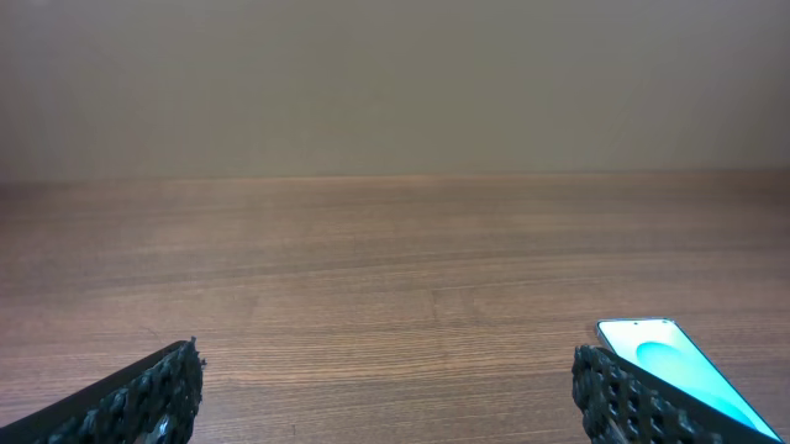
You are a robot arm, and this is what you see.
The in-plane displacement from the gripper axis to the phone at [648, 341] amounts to 206 mm to the right and 156 mm down.
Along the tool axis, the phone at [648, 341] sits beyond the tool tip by 177 mm.
